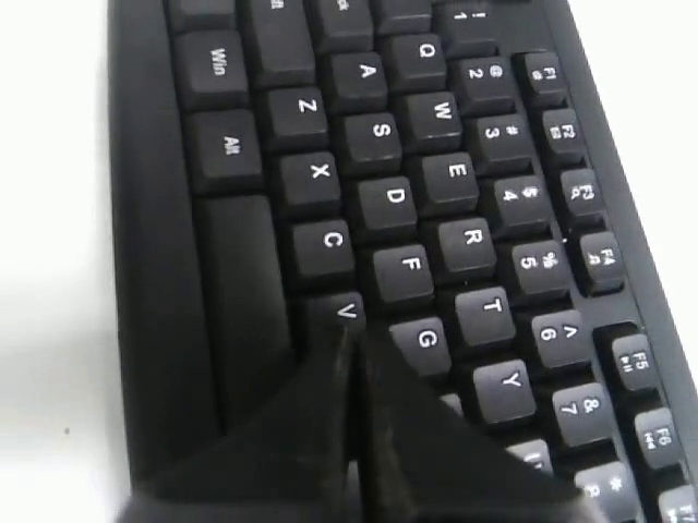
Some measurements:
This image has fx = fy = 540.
The estimated depth of the spot at pixel (392,178) from the camera is 6 inches.
Between the spot at pixel (413,379) and the spot at pixel (433,174), the one closer to the camera is the spot at pixel (413,379).
From the lens, the spot at pixel (625,219) is about 6 inches away.
Going straight from the spot at pixel (413,379) to the spot at pixel (683,356) covers 4 inches.
From where the picture was taken, the spot at pixel (683,356) is about 6 inches away.
The range from the camera to the spot at pixel (606,390) is 6 inches.
